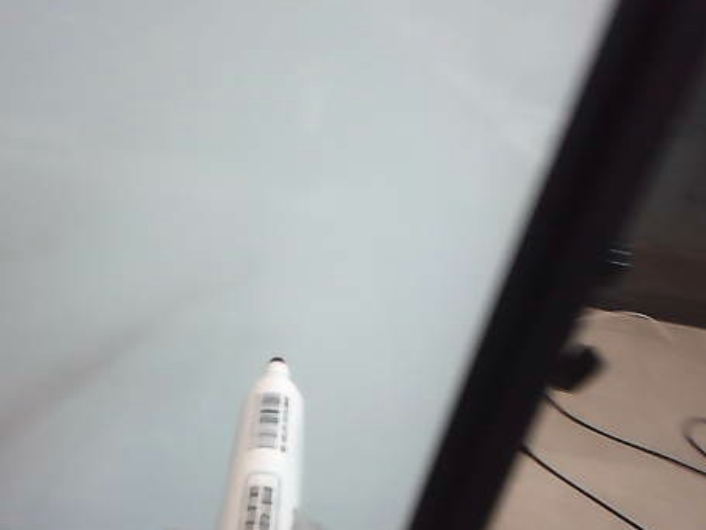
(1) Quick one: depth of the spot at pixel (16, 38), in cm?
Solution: Around 26 cm
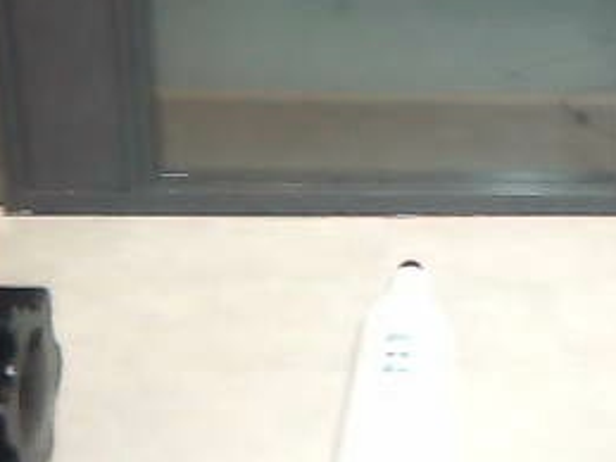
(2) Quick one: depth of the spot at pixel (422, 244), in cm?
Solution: Around 210 cm
